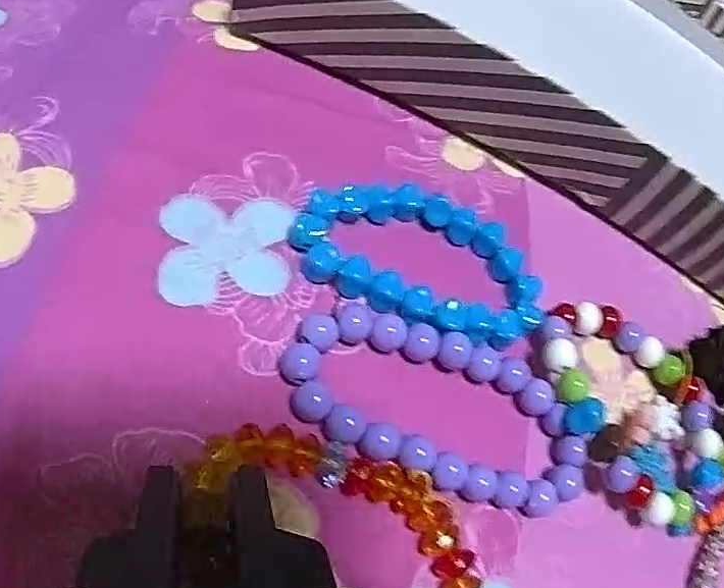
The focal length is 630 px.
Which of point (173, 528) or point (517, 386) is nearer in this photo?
point (173, 528)

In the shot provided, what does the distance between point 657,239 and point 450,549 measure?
14.2 centimetres

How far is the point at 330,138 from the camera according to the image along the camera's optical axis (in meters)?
0.193

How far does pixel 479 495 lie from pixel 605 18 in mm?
289

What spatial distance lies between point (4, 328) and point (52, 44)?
0.108 m

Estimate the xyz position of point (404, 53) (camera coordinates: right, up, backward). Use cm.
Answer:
(1.6, 7.7, -19.3)

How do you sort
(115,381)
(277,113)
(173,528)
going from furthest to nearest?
(277,113), (115,381), (173,528)

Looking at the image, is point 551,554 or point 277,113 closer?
point 551,554

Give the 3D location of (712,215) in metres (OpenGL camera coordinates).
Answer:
(0.125, 0.028, -0.195)

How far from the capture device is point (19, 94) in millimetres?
164

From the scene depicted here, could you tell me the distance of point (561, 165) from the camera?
0.206 meters

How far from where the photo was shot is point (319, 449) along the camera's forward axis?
0.138 metres

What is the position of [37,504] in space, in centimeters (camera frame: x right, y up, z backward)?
(-6.6, -4.4, -11.2)

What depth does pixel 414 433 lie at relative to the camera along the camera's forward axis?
0.146m

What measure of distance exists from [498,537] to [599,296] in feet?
0.299

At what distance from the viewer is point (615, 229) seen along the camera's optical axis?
0.219 meters

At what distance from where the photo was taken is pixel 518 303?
6.95 inches

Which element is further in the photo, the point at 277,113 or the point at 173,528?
the point at 277,113

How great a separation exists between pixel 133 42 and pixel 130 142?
49 mm

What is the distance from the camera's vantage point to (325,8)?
188mm

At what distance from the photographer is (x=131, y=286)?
0.476ft

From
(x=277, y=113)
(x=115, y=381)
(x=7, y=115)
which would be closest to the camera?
(x=115, y=381)

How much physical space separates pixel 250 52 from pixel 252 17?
0.012m
